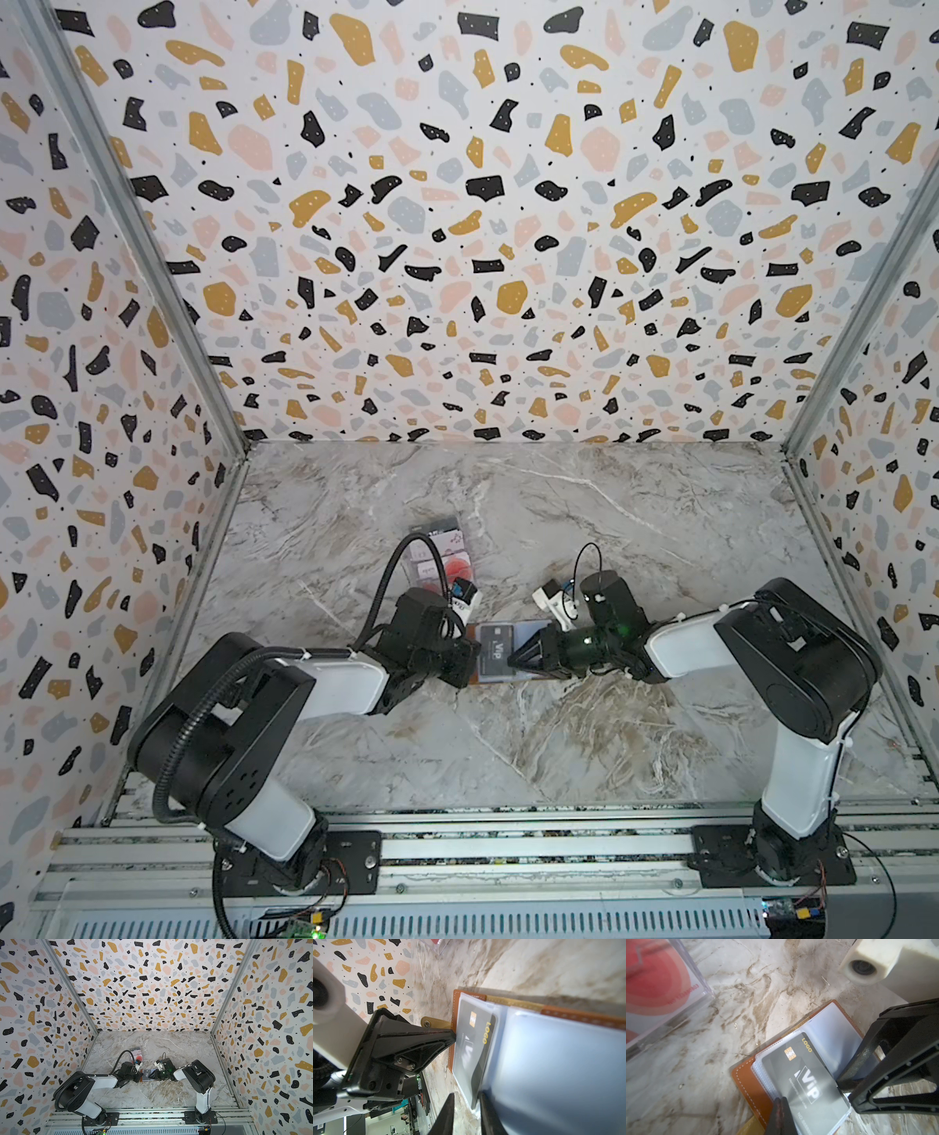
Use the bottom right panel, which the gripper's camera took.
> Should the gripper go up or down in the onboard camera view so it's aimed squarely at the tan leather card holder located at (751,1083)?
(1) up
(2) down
(1)
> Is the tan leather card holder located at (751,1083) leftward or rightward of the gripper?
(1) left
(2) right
(1)
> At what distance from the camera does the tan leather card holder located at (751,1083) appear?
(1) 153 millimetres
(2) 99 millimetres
(2)
